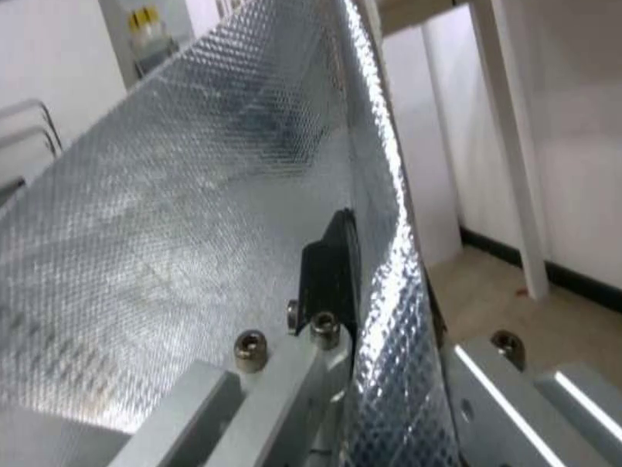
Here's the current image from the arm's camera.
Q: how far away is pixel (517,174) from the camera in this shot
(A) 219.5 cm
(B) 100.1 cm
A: B
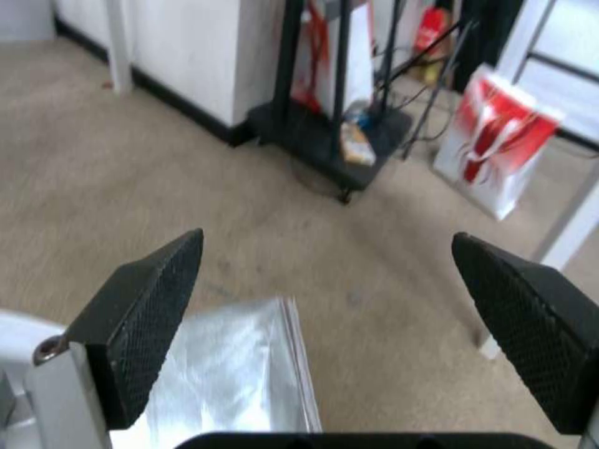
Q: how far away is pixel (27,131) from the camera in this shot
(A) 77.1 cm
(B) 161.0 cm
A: A
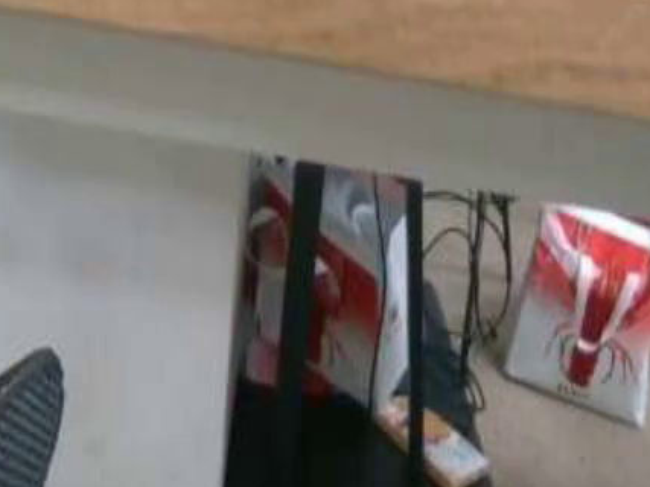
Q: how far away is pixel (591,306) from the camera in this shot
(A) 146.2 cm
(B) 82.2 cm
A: A
